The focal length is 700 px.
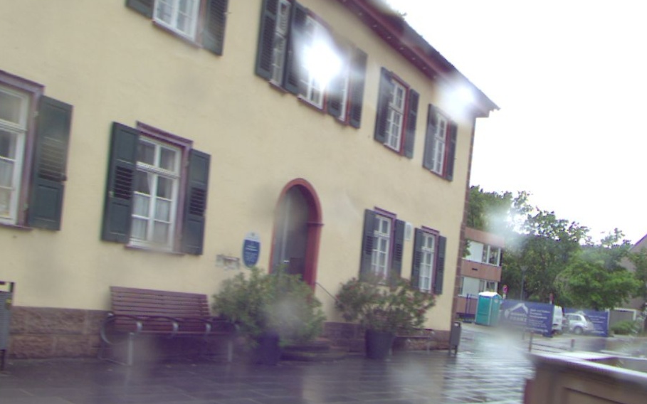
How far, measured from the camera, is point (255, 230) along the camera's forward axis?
12199mm

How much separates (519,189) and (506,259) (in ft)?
24.0

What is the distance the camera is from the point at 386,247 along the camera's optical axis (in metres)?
16.8

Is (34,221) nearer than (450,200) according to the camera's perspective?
Yes

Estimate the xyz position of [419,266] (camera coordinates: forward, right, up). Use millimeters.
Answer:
(17979, 2464, -1602)

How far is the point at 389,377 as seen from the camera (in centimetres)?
1143

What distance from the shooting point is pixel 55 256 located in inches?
343

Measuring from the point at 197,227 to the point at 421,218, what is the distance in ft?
28.2

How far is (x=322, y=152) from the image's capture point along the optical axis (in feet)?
46.1

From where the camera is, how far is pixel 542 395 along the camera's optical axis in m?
6.87

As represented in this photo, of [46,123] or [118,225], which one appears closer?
[46,123]

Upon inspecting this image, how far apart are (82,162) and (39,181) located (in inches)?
29.1

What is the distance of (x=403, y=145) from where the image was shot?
1707 cm

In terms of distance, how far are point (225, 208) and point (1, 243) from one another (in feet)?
13.4

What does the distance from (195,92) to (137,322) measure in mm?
3698

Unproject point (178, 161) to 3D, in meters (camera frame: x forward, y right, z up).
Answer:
(10.75, -2.21, 0.58)

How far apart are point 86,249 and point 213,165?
280 cm

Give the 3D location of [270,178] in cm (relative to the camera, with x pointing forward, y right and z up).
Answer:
(1256, -94, 39)

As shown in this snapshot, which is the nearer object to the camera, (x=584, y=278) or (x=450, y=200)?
(x=450, y=200)

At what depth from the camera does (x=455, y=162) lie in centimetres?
1991

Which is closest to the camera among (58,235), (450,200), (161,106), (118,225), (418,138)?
(58,235)

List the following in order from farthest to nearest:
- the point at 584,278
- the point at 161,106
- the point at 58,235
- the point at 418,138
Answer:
the point at 584,278
the point at 418,138
the point at 161,106
the point at 58,235

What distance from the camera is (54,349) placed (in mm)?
8564
